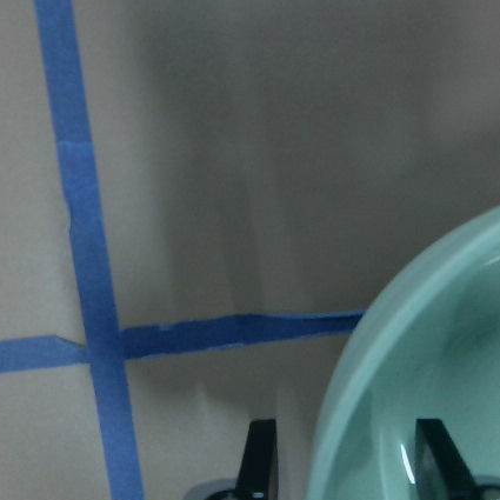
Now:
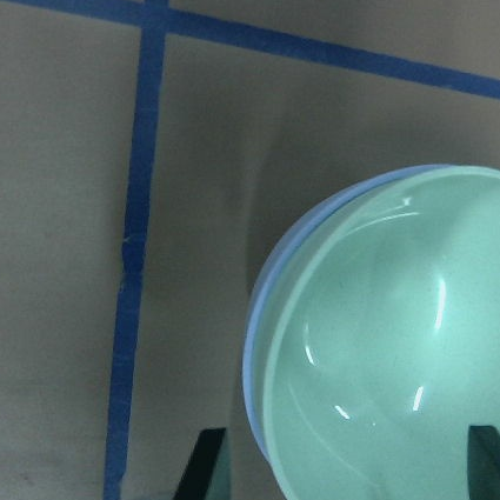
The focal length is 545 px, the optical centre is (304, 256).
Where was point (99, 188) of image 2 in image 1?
out of view
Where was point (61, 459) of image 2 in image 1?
out of view
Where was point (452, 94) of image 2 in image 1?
out of view
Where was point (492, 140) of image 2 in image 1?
out of view
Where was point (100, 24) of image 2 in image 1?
out of view
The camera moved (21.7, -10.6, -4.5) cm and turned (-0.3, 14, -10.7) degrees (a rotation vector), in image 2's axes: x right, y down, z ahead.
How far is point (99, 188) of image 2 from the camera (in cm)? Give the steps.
Same point in image 1: out of view, so can't triangulate
Depth by eye ≈ 23.5 cm
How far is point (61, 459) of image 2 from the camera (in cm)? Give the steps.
Same point in image 1: out of view, so can't triangulate
Depth by eye ≈ 25.4 cm
